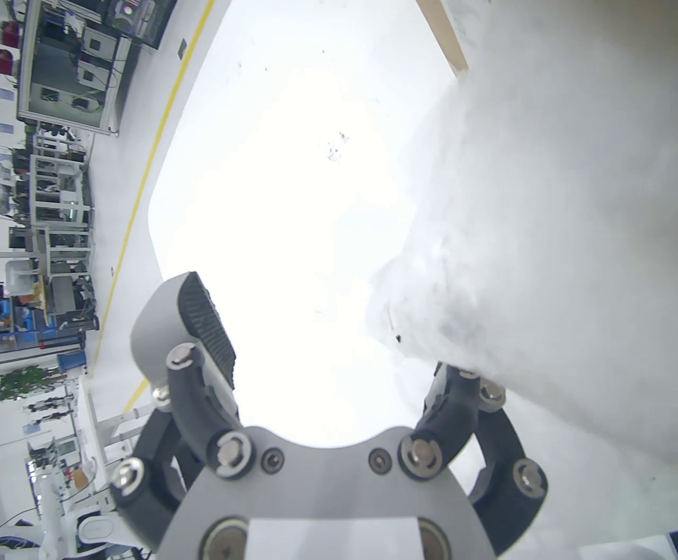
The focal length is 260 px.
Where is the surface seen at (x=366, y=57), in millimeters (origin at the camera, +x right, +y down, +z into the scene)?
(28, -171, 185)

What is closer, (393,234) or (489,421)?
(489,421)

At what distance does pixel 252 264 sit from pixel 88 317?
534.5 cm

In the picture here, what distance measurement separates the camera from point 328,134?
0.213m

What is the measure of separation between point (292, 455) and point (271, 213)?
24.0 cm

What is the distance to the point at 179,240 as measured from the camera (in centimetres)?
41.1

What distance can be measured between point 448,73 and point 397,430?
0.653 feet

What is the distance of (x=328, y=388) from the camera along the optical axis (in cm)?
23.5

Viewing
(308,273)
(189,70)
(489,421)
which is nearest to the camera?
(489,421)

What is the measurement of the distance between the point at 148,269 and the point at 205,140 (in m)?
2.488

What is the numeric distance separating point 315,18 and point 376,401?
13.17 inches

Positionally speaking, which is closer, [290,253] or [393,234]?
[393,234]

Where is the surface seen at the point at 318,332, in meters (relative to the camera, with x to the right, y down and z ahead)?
(-0.011, 0.047, 0.237)

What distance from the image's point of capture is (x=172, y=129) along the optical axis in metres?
1.792

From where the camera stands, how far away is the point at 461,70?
145 mm

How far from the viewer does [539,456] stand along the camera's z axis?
0.448 ft

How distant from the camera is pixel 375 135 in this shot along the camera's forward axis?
7.35 inches

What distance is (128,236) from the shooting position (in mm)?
2573

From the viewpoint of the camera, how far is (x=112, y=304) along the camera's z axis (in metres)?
3.212

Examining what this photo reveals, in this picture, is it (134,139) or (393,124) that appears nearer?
(393,124)

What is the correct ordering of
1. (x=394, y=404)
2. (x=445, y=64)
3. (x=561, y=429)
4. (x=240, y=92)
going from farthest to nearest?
(x=240, y=92)
(x=394, y=404)
(x=445, y=64)
(x=561, y=429)

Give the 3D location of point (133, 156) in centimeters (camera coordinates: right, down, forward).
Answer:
(-191.6, -121.8, 235.1)

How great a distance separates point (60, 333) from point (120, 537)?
167.09 inches
